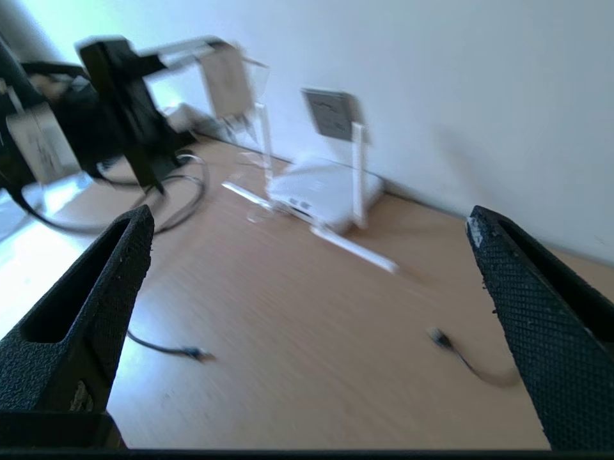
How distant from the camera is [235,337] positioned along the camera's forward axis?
618 millimetres

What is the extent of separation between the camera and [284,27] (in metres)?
0.614

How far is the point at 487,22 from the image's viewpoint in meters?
0.409

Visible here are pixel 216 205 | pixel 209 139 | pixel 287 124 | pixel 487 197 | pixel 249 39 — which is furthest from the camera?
pixel 209 139

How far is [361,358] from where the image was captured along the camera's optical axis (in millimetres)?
521

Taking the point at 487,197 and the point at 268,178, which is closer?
the point at 487,197

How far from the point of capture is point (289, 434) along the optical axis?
48.4cm

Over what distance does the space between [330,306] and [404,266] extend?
121 mm

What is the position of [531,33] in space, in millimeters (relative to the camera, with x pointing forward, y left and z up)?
(390, -208, 182)

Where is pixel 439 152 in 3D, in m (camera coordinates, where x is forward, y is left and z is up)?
(0.579, -0.183, 0.108)

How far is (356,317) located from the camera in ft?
1.854

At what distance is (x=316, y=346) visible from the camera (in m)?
0.555

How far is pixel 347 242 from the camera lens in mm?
638

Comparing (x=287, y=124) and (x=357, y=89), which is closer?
(x=357, y=89)

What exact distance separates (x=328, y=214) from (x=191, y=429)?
14.97 inches

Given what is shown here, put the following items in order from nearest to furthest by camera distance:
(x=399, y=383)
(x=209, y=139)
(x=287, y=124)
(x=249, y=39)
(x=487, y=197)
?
(x=399, y=383) < (x=487, y=197) < (x=249, y=39) < (x=287, y=124) < (x=209, y=139)

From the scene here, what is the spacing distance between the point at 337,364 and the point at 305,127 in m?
0.438

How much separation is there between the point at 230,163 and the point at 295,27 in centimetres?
45.5

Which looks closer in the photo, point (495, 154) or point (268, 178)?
point (495, 154)

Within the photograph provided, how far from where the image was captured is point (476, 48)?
436 millimetres

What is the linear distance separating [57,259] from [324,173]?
687 millimetres

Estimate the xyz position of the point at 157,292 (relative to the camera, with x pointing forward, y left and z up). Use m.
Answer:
(0.758, 0.282, -0.117)

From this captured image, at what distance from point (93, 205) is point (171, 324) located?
592mm
